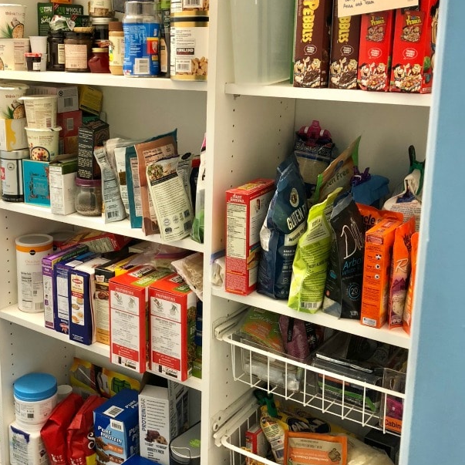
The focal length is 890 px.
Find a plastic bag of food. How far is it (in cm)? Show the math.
Pixel: (281, 231)
Endpoints: (272, 295), (293, 155)
Size in pixels = √((293 - 272)² + (295 - 155)²) = 142 px
Actual size ≈ 22.5 cm
Depth = focal length · actual size / size in pixels = 890 · 22.5 / 142 = 141.0 cm
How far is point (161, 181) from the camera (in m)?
1.529
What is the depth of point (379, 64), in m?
1.259
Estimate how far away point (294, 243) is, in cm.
140.0
